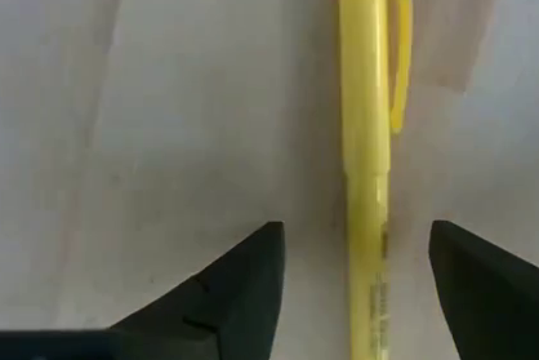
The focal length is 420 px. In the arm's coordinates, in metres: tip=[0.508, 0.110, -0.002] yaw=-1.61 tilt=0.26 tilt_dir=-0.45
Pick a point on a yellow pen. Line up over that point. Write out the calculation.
Yellow pen: pixel (365, 200)
Going straight down, the gripper lands at: (369, 246)
Error right in the image: about -0.002 m
Error up in the image: about 0.013 m
Image right, in the arm's axes = (cos(yaw), sin(yaw)) = (cos(-1.61), sin(-1.61)) = (-0.039, -0.999)
Image up, in the arm's axes = (-sin(yaw), cos(yaw)) = (0.999, -0.039)
Move = error right * image right + error up * image up = -0.002 * (-0.039, -0.999) + 0.013 * (0.999, -0.039) = (0.013, 0.001) m
Target = tip + move = (0.508, 0.110) + (0.013, 0.001) = (0.521, 0.111) m
Distance to move = sqrt(0.013^2 + 0.001^2) = 0.013 m
Lined up before moving (within 0.02 m)? 0.013 < 0.02, so yes
